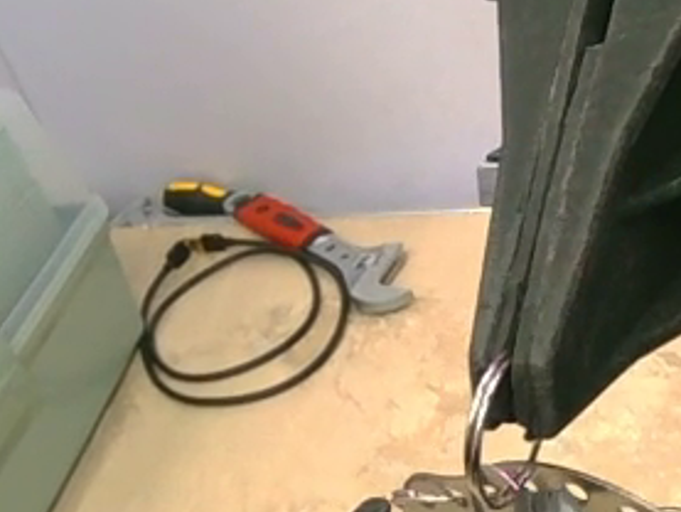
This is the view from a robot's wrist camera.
Question: What depth would a depth sensor at the camera report for the point at (205, 377)? Use centimetres. Use a full sentence.
Answer: From the viewpoint of this photo, the point at (205, 377) is 77.2 centimeters away.

Question: From where the camera stands, is the point at (197, 148) or the point at (534, 222) closer? Use a full sentence.
Answer: Of the point at (197, 148) and the point at (534, 222), the shallower in depth is the point at (534, 222).

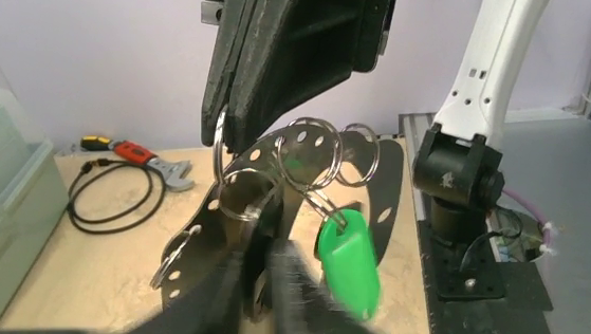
Question: What depth would a depth sensor at the camera report for the point at (92, 264)? Use centimetres. Use a full sentence.
Answer: From the viewpoint of this photo, the point at (92, 264) is 61.6 centimeters away.

Question: From where the camera stands, is the point at (513, 330) or the point at (195, 184) closer? Use a full sentence.
Answer: Of the point at (513, 330) and the point at (195, 184), the shallower in depth is the point at (513, 330).

